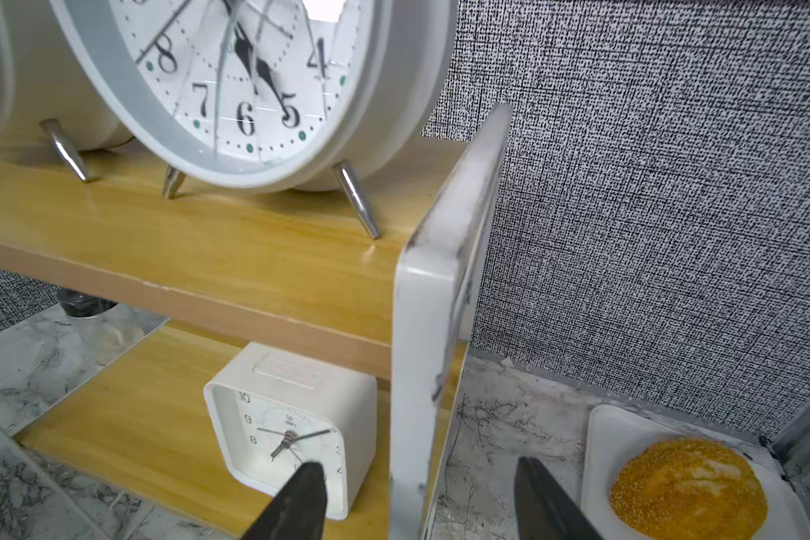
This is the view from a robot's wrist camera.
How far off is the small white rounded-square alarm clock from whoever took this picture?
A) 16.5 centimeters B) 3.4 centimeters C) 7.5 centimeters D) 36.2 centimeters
A) 16.5 centimeters
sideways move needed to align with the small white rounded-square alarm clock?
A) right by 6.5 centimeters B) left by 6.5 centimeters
B) left by 6.5 centimeters
